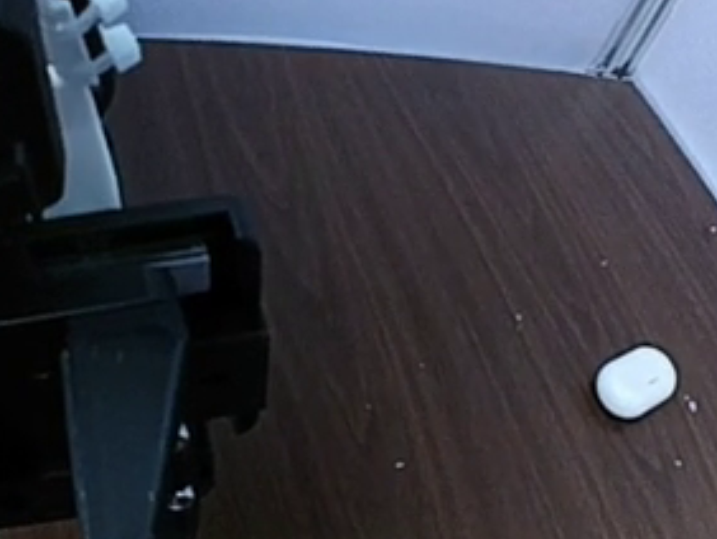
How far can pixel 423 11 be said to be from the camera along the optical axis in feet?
2.569

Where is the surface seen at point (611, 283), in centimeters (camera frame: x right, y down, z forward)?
(18.7, 1.0, 62.1)

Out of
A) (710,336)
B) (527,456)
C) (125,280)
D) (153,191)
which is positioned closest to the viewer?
(125,280)

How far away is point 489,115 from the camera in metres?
0.709

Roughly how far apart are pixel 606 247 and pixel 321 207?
23.0 centimetres

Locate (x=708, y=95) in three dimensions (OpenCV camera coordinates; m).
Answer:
(0.347, -0.169, 0.795)

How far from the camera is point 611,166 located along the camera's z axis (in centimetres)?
72.7

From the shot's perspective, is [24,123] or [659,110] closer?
[24,123]

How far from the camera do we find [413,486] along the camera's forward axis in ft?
1.485

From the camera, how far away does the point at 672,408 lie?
56.0 cm

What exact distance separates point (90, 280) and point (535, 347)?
1.450 feet

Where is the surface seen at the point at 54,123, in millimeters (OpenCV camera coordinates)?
(-39, -19, 106)

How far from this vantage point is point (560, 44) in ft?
2.877

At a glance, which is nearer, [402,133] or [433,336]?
[433,336]

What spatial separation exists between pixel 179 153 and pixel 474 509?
0.961 ft

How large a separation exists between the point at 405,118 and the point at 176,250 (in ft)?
1.730

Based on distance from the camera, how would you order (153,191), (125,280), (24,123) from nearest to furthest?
(24,123)
(125,280)
(153,191)

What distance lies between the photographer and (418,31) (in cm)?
80.0

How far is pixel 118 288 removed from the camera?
14.2 centimetres

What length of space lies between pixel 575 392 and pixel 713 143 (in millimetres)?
383

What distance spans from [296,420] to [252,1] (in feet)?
1.328

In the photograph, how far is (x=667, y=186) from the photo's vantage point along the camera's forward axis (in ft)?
2.418

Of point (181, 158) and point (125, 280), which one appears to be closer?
point (125, 280)
